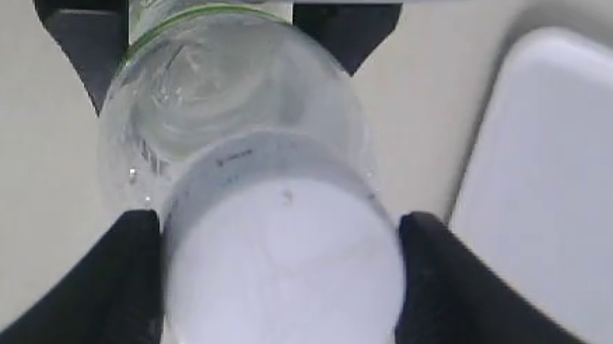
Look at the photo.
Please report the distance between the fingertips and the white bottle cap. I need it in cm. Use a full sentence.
Measured from the fingertips, the white bottle cap is 1.3 centimeters away.
